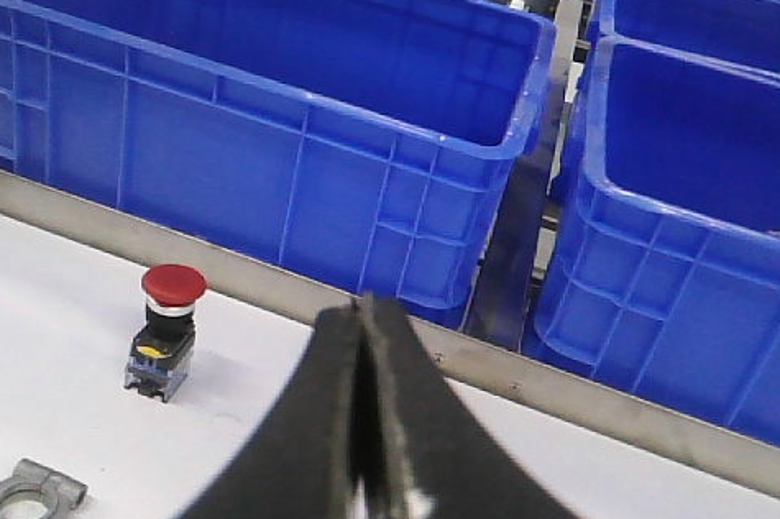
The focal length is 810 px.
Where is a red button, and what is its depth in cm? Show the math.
Position in the image: (171, 284)
Endpoints: (142, 285), (206, 285)
Span in pixels = 206 - 142 = 64 px
Real span ~ 3.8 cm
Depth = focal length * real span / span in pixels = 810 * 3.8 / 64 = 48.1 cm
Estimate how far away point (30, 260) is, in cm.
60.9
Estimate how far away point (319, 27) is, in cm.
85.4
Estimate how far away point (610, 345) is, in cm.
56.0
